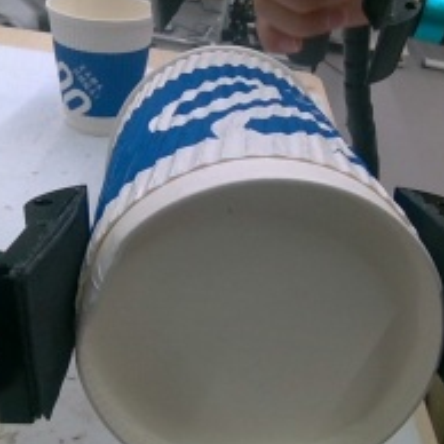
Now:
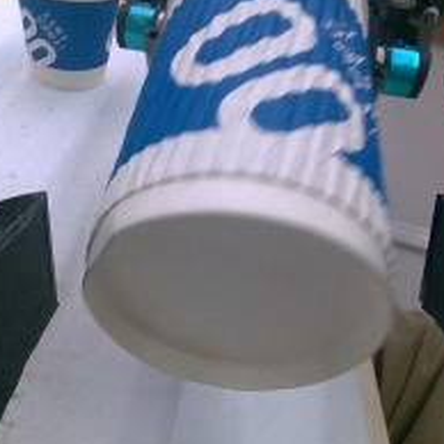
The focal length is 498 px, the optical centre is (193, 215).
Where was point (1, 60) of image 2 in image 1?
[37, 110]
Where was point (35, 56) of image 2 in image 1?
[71, 105]
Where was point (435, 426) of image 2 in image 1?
out of view
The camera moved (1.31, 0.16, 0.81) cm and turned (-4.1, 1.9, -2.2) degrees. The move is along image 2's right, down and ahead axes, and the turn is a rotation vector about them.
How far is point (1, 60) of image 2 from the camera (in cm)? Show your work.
Same point in image 1: (37, 110)
Lens distortion: small
With the camera's turn undone = (37, 110) rotated by (4.1, -1.9, 2.2) degrees = (21, 64)
Parallax in x = 21 − 1 = 20 px
Pixels from centre = 21 − 193 = -172 px
Depth = (focal length × move right − pixels from centre × move ahead) ÷ parallax = (498 × 1.31 − (-172) × 0.81) ÷ 20 = (652.38 − (-139.32)) ÷ 20 = 791.7 ÷ 20 = 39.6 cm
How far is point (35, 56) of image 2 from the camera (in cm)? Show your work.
Same point in image 1: (71, 105)
Lens distortion: small
With the camera's turn undone = (71, 105) rotated by (4.1, -1.9, 2.2) degrees = (56, 61)
Parallax in x = 56 − 35 = 21 px
Pixels from centre = 56 − 193 = -137 px
Depth = (focal length × move right − pixels from centre × move ahead) ÷ parallax = (498 × 1.31 − (-137) × 0.81) ÷ 21 = (652.38 − (-110.97)) ÷ 21 = 763.35 ÷ 21 = 36.4 cm
